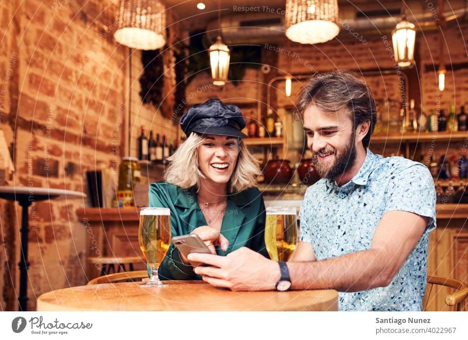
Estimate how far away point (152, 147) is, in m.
3.160
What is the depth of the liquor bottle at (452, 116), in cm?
336.7
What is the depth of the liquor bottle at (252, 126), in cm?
357.8
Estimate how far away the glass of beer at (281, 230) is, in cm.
91.2
